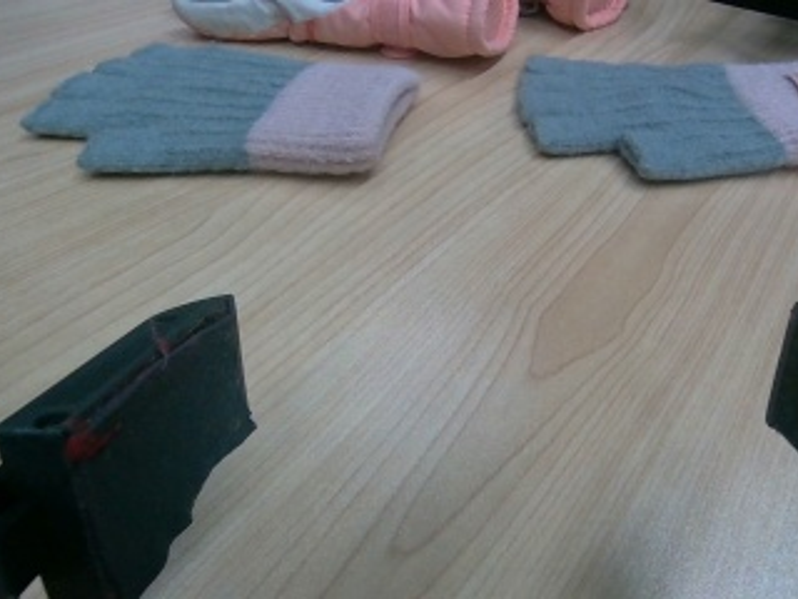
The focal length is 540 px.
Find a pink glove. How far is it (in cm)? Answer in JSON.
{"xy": [442, 28], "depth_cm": 27.2}
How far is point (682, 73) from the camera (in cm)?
27.4
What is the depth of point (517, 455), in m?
0.134
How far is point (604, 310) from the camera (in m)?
0.170
